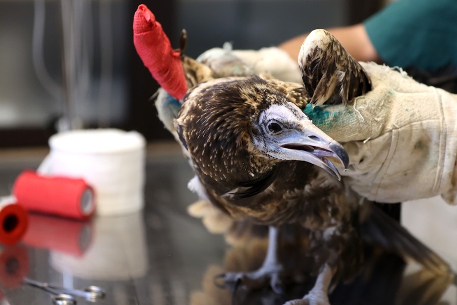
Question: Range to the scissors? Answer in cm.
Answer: 107.4 centimetres

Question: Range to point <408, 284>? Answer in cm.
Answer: 113.8 centimetres

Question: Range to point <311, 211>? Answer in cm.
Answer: 103.7 centimetres

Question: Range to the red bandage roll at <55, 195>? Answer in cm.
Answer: 133.5 centimetres

